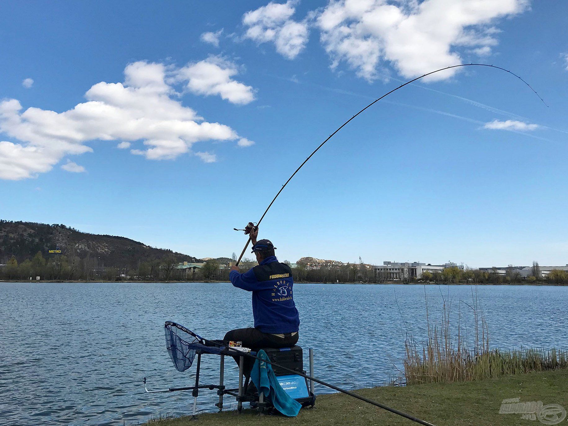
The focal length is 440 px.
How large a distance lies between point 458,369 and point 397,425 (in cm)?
467

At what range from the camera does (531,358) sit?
34.4 ft

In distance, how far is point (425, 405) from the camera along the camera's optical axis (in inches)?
247

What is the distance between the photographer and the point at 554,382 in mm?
7828

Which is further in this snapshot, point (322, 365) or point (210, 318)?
point (210, 318)

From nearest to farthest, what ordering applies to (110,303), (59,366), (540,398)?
1. (540,398)
2. (59,366)
3. (110,303)

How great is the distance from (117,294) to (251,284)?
61.9 m

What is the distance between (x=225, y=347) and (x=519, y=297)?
257ft

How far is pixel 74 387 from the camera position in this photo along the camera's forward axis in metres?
10.8

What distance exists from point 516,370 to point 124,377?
977cm

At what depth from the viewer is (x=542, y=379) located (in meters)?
8.27

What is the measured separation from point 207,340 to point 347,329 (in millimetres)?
18285

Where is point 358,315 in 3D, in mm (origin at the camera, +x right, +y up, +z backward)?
(5566, -7709, -32750)

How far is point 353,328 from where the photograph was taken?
930 inches

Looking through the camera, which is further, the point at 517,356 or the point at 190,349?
the point at 517,356

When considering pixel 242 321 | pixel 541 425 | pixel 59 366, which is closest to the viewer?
pixel 541 425

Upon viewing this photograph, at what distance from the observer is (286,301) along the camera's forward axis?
5883mm

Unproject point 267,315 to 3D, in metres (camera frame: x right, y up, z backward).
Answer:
(-0.22, -1.36, -5.80)

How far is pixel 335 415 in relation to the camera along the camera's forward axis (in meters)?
5.70

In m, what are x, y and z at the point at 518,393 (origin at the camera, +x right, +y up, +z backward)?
(3.78, -2.91, -7.03)

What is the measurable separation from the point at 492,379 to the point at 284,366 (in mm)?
5239

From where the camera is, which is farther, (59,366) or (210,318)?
(210,318)

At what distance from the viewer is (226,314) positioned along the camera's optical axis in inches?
1259
